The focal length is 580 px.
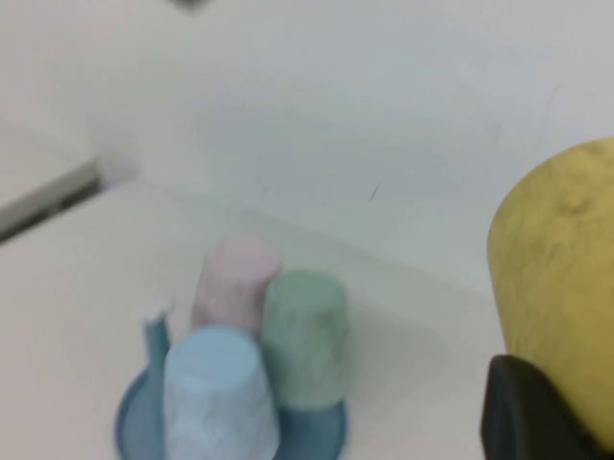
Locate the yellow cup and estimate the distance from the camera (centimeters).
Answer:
(566, 287), 10.4 centimeters

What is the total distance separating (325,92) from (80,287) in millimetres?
331

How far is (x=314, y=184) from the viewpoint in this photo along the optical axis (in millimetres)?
676

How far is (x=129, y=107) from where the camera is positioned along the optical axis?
750 millimetres

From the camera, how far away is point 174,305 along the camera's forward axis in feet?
1.964

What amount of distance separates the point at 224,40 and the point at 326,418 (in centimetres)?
40.5

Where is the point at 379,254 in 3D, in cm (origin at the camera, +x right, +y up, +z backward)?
(8.8, -1.4, -68.5)

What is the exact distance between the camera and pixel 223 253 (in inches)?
17.55

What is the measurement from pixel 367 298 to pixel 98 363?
27.9cm

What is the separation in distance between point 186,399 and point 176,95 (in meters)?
0.454

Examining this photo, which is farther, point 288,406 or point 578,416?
point 288,406

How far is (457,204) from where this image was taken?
1.968ft

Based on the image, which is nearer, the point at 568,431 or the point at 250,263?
the point at 568,431

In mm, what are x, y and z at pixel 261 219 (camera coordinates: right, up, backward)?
(-55, 29, -735)

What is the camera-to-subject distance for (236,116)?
2.219 ft

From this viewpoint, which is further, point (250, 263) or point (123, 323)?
point (123, 323)

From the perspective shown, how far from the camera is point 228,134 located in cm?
69.5

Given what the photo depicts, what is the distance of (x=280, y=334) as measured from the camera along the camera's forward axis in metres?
0.414
